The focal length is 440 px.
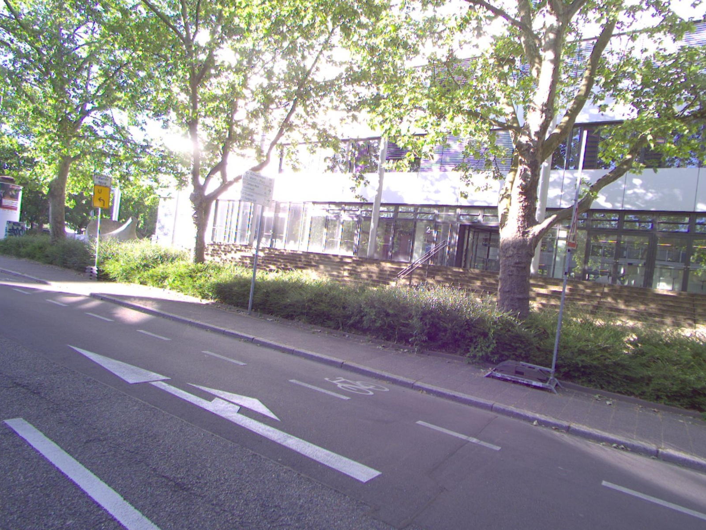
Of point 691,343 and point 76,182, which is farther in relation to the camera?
point 76,182

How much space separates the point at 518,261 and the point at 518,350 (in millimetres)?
1710

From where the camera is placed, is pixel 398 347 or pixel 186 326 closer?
pixel 398 347

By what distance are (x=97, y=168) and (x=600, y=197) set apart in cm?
2311

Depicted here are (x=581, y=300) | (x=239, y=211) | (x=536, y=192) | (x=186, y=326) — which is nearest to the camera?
(x=536, y=192)

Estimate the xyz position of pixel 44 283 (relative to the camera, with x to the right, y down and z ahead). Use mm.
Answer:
(-9596, 564, 14206)

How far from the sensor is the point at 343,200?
26449 millimetres

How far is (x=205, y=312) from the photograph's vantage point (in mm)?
11369

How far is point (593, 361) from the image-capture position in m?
7.09

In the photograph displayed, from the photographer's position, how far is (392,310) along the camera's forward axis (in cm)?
952

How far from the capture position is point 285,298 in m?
11.5

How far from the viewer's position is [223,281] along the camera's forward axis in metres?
12.9

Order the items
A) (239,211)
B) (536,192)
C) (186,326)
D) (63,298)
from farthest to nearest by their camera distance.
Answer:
(239,211) > (63,298) > (186,326) > (536,192)

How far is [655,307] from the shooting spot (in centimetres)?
1284

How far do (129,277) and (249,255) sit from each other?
868 centimetres

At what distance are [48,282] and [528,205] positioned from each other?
14316 millimetres

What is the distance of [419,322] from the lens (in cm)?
864

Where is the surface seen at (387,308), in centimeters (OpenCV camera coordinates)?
(79, 94, 964)

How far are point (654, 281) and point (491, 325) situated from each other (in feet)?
44.0

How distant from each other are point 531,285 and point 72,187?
21.6 metres

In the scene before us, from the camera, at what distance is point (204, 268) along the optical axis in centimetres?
1405

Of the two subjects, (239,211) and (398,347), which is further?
(239,211)

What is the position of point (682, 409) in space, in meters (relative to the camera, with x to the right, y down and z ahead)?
(4.98, 2.10, 6.23)
